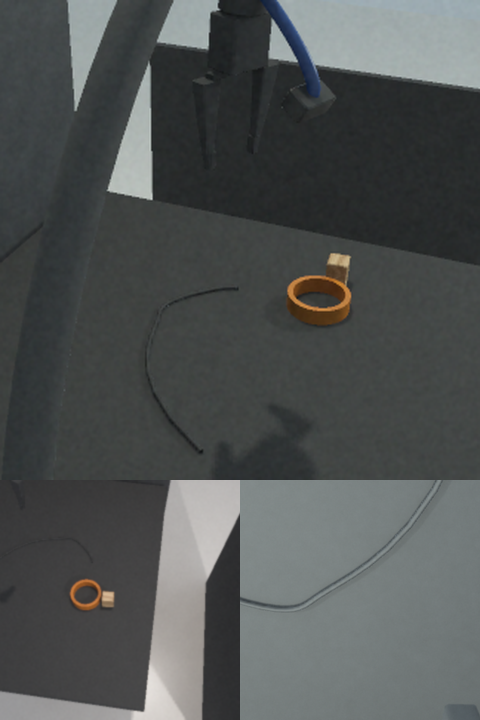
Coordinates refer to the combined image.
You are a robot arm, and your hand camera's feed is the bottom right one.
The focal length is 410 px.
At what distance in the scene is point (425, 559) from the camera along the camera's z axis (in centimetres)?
42.4

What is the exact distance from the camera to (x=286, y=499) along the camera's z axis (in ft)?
1.238

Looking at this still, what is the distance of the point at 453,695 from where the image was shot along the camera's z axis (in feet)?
1.732

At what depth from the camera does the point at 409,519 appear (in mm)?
400

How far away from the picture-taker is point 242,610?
436 millimetres

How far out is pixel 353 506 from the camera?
15.25 inches

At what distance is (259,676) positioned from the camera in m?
0.486

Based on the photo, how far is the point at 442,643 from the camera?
0.483m
